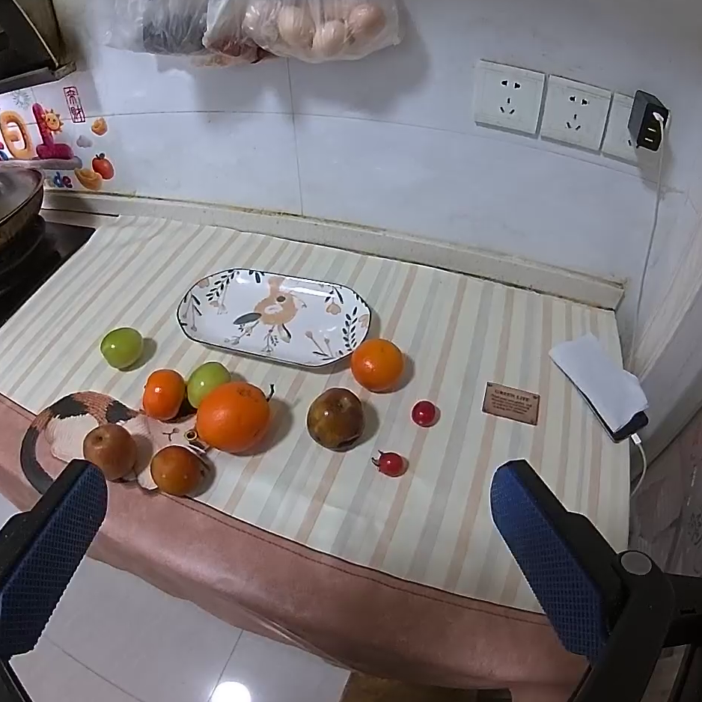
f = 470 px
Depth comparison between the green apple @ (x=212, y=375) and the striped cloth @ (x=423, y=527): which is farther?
the green apple

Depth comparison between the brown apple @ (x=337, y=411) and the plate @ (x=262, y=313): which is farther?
the plate

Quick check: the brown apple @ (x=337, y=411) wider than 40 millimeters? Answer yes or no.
yes

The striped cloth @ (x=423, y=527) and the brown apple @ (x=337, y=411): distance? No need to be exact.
0.16 meters

